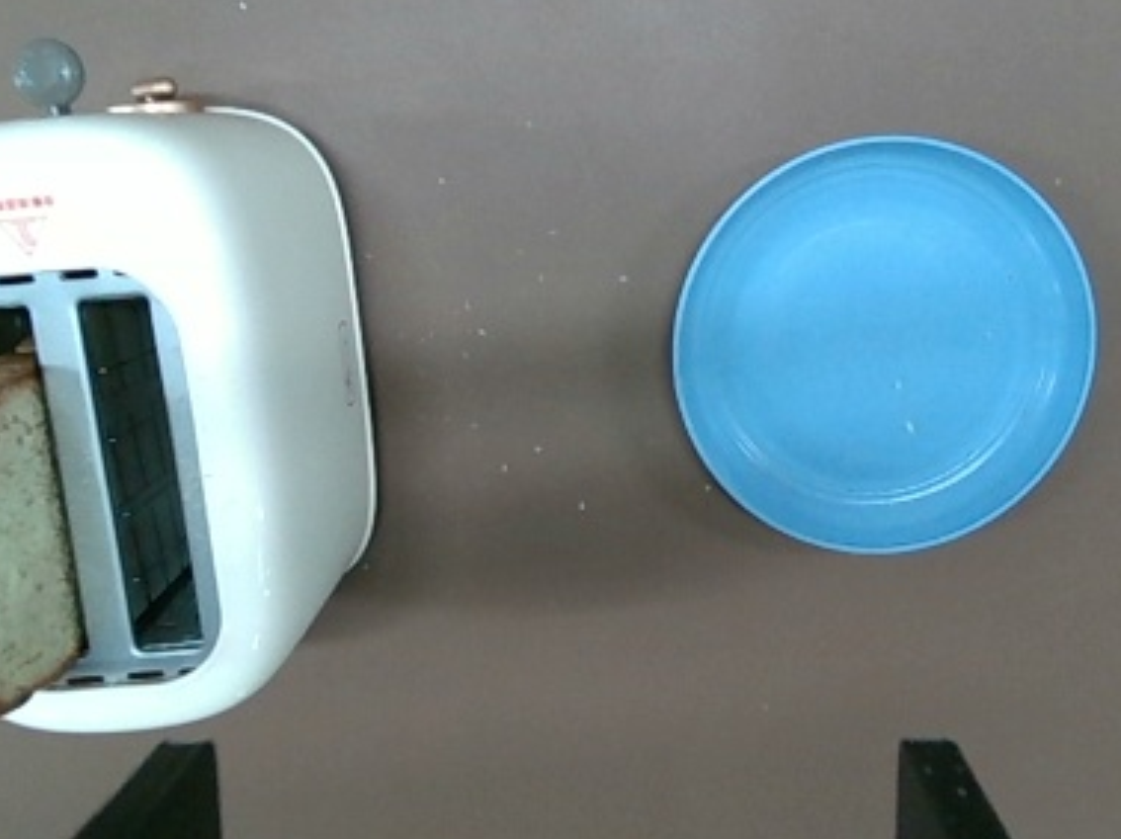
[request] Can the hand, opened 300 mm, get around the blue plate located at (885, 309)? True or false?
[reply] true
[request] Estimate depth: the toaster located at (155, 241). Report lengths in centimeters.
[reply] 38.6 cm
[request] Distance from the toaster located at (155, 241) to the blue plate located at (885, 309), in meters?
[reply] 0.326 m
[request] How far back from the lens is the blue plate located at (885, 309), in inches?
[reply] 21.6 in
